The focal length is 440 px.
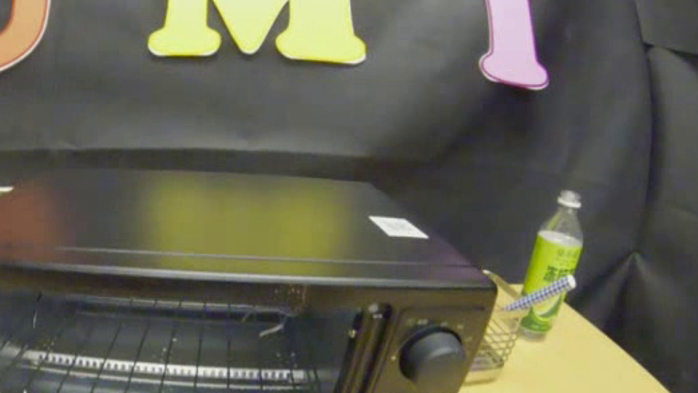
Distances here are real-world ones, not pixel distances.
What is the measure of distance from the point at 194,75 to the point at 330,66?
0.739 ft

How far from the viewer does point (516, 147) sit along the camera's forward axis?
0.822 m

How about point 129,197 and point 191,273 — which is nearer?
point 191,273

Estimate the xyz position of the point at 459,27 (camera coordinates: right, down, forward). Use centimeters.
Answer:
(23.1, -36.6, 76.1)

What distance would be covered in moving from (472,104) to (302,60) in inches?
12.48

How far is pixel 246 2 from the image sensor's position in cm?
67.4

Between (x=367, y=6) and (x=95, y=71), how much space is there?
19.09 inches

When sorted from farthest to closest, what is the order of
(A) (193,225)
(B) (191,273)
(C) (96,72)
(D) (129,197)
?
1. (C) (96,72)
2. (D) (129,197)
3. (A) (193,225)
4. (B) (191,273)

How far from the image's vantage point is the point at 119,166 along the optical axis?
62.8cm

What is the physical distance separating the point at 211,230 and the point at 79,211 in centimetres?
10.1

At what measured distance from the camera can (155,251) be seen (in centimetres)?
21.0

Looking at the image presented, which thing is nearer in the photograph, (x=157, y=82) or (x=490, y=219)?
(x=157, y=82)

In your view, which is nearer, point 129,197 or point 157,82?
point 129,197

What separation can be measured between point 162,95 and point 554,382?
0.729m

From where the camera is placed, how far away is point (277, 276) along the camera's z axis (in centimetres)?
20.4

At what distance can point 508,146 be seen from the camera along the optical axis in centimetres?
81.8

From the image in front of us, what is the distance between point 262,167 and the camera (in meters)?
0.694

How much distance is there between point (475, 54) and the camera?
2.531 feet

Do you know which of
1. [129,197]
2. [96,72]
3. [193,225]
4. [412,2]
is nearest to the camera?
[193,225]

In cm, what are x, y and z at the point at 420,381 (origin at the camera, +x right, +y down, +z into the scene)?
(4.6, 11.4, 22.4)

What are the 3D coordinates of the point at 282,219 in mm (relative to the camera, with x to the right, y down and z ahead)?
(-44, 18, 292)

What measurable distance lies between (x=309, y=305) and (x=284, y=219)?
9.8 centimetres

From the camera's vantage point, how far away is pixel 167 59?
64.0 centimetres
